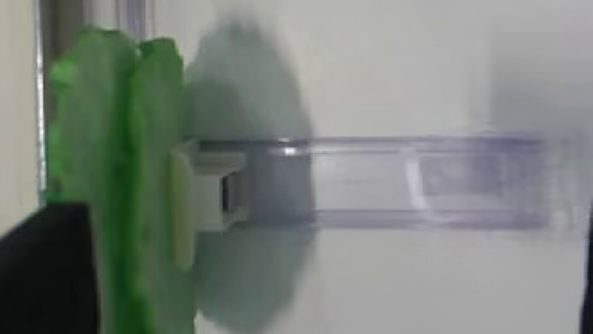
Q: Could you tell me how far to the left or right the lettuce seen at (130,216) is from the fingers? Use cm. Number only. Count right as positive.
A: -5.8
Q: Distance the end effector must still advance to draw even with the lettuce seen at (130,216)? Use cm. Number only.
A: 11.1
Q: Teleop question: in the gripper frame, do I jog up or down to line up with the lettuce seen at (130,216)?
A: down
